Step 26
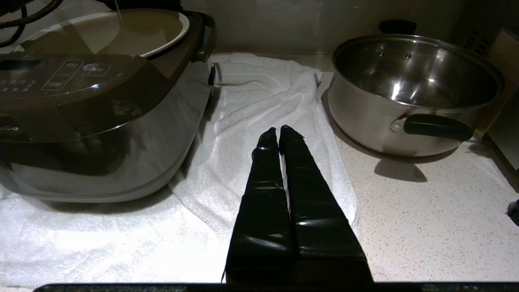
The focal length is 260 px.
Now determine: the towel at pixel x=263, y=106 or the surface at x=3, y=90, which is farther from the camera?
towel at pixel x=263, y=106
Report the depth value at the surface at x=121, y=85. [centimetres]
23.2
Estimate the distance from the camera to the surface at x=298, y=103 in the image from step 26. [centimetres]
51.2
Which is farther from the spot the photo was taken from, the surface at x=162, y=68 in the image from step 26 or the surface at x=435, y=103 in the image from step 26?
surface at x=435, y=103 in the image from step 26
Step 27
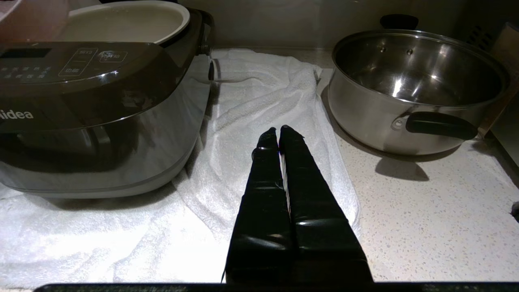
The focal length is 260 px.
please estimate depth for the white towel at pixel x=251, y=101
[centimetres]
49.3
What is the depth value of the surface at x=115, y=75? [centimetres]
22.1
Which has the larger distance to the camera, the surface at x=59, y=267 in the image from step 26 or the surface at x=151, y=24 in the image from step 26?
surface at x=151, y=24 in the image from step 26
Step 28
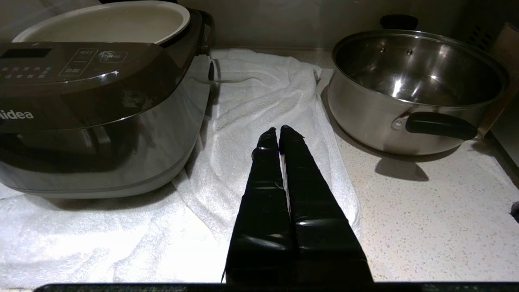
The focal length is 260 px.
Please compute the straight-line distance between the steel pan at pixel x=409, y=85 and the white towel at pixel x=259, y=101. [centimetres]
28.9
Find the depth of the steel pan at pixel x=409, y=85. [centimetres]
49.5
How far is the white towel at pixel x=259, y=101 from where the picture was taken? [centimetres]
49.5
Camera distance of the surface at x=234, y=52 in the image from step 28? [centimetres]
60.3
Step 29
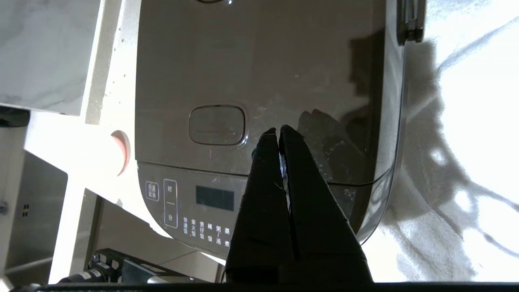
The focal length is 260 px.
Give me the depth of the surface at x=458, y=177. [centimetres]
28.0
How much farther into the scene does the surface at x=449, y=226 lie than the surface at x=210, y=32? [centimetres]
7.2
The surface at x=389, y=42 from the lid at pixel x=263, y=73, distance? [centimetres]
8.2
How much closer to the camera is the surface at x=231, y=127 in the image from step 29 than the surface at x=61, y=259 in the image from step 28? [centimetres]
9.6
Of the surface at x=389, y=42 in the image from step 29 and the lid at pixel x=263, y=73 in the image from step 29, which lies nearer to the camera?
surface at x=389, y=42 in the image from step 29
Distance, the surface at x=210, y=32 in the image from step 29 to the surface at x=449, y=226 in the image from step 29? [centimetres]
31.5
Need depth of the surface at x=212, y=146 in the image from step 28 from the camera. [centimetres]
41.7
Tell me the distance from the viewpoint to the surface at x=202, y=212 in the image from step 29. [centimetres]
22.2
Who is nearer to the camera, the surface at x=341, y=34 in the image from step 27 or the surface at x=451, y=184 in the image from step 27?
surface at x=451, y=184 in the image from step 27
